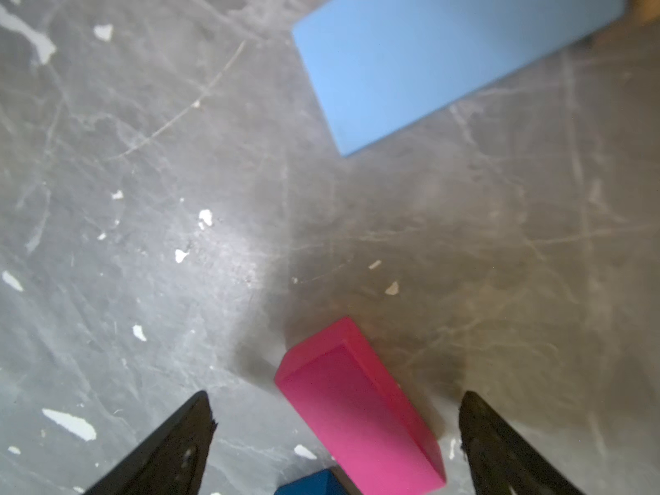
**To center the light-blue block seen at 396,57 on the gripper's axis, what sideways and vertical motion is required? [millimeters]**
Right: 16 millimeters and up: 96 millimeters

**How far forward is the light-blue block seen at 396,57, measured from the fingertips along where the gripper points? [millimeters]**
About 11 millimeters

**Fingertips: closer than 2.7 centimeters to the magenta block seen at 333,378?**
Yep

